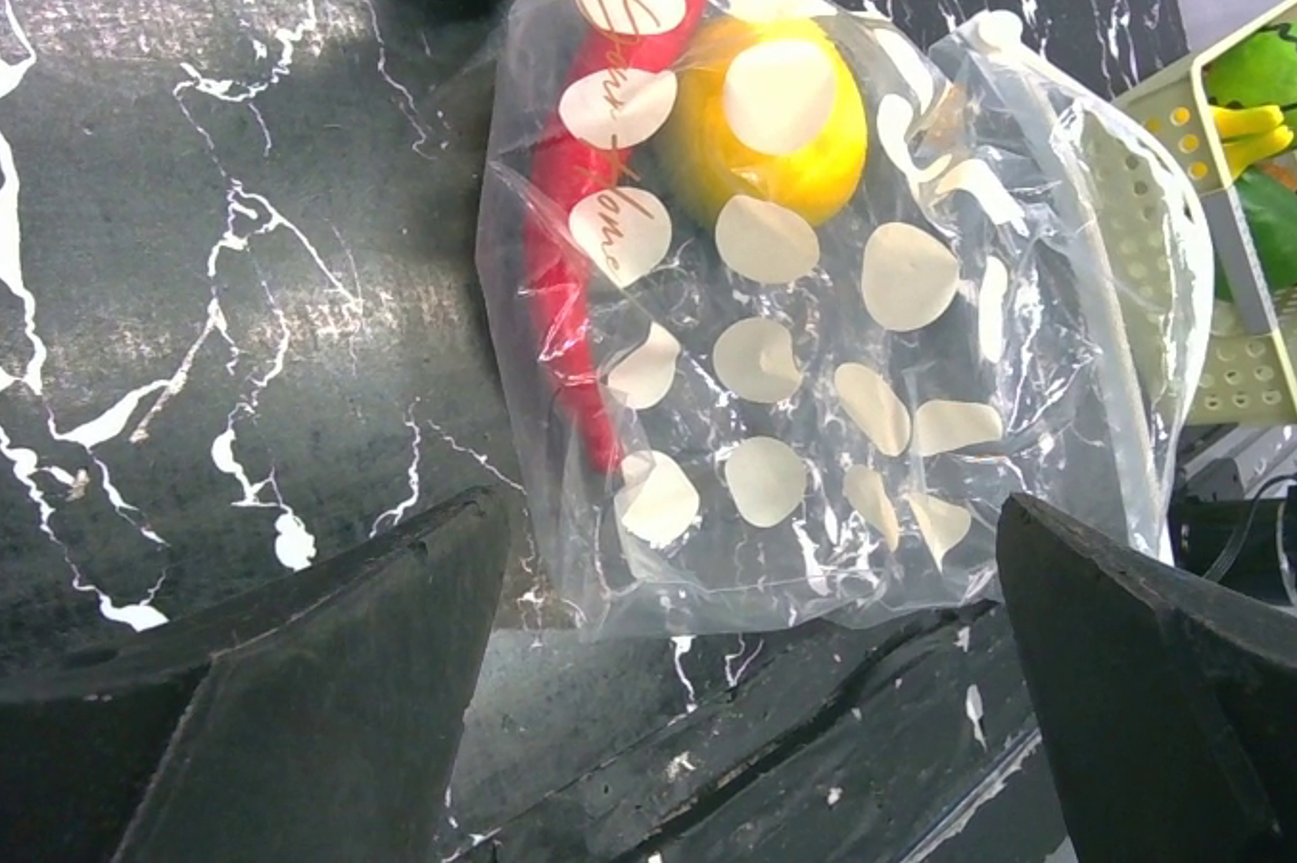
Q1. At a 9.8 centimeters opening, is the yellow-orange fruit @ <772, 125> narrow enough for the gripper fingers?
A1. yep

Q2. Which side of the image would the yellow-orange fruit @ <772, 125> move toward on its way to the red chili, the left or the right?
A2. left

